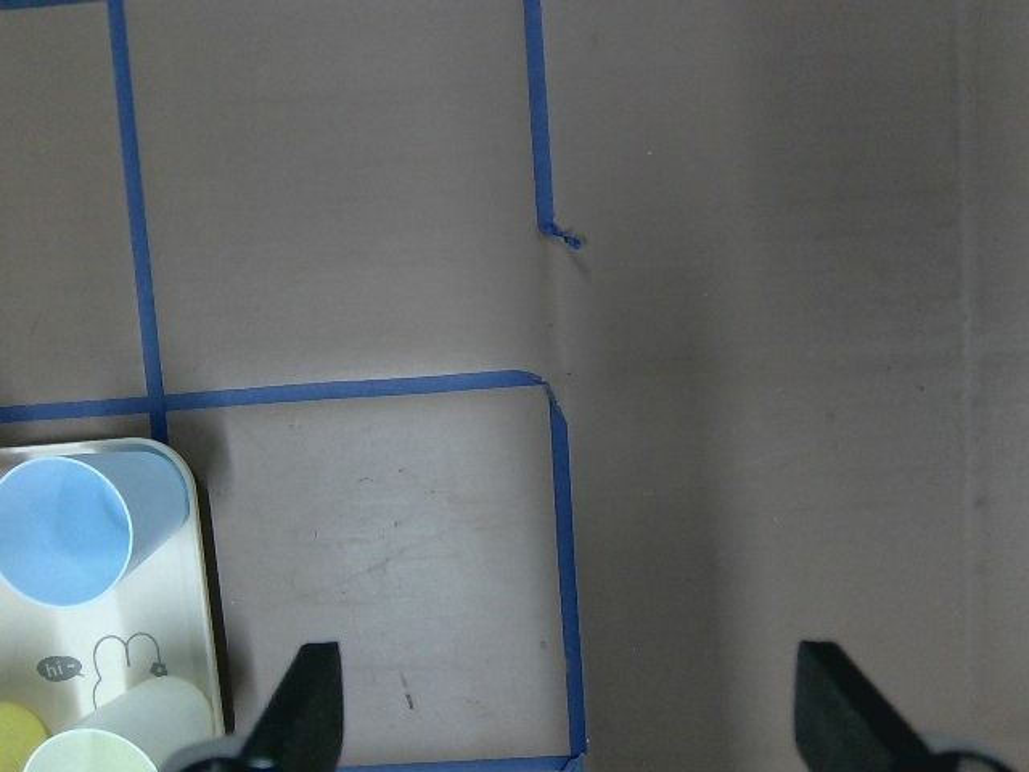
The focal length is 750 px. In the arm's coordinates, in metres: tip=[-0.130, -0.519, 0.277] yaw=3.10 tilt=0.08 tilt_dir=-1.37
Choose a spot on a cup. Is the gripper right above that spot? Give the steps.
Cup: pixel (84, 518)
Going straight down, the gripper lands at: (553, 469)
Gap right in the picture ~ -0.274 m
Gap up in the picture ~ -0.020 m
Picture right, in the arm's axes = (cos(yaw), sin(yaw)) = (cos(3.10), sin(3.10)) = (-0.999, 0.042)
Picture up, in the arm's axes = (-sin(yaw), cos(yaw)) = (-0.042, -0.999)
Move = gap right * picture right + gap up * picture up = -0.274 * (-0.999, 0.042) + (-0.020) * (-0.042, -0.999) = (0.275, 0.008) m
Target = tip + move = (-0.130, -0.519) + (0.275, 0.008) = (0.145, -0.511) m
Distance to move = sqrt(0.275**2 + 0.008**2) = 0.275 m
Lined up (within 0.02 m)? 0.275 >= 0.02, so no
